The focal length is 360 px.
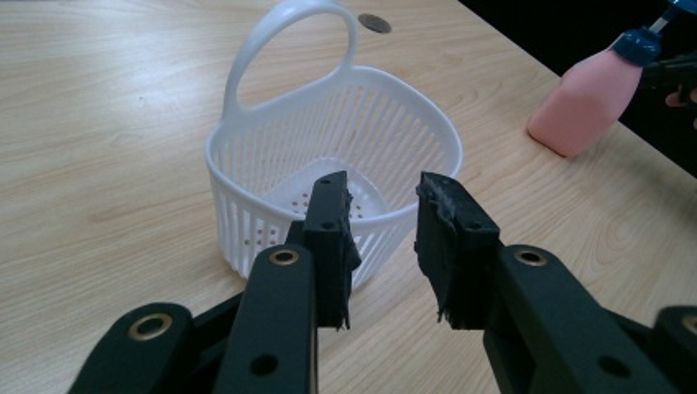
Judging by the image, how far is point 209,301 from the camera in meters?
0.200

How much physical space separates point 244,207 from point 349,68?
0.379 feet

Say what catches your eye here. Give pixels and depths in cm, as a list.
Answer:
- basket [365, 194]: 28.0 cm

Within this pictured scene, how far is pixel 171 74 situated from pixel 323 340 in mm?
257

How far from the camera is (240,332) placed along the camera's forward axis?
55mm

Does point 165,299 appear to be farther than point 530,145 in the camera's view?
No

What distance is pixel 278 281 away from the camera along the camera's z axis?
0.066 meters

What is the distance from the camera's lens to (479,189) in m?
0.344

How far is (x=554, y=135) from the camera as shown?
42.3cm

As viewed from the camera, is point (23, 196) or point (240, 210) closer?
point (240, 210)

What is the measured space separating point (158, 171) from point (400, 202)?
0.557 feet

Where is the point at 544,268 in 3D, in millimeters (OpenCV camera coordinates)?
(38, 14, 69)

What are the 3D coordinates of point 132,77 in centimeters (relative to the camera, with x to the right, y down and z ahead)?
(-17.7, -9.8, 29.2)

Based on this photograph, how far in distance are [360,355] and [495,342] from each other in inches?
5.88

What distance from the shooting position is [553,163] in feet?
1.386

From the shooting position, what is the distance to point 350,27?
0.613 ft

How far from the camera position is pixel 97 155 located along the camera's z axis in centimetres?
23.7

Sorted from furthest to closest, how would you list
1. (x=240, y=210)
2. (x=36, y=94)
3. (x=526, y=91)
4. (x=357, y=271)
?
1. (x=526, y=91)
2. (x=36, y=94)
3. (x=357, y=271)
4. (x=240, y=210)
